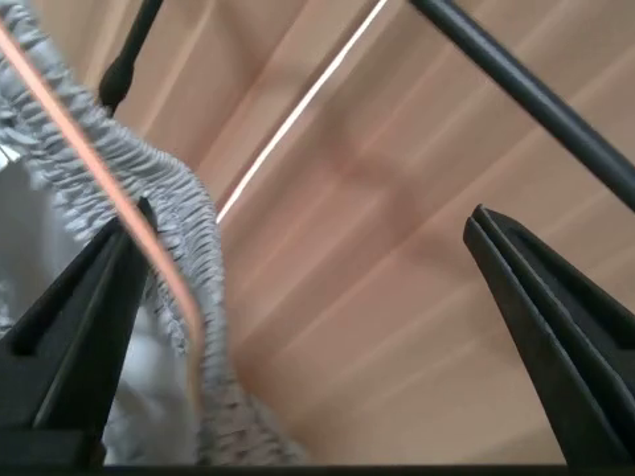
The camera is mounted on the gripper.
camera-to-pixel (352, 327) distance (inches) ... 32.0
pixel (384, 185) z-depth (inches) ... 27.6
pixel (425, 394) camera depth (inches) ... 30.8
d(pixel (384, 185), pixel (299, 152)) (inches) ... 6.1
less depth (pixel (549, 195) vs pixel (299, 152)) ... pixel (549, 195)
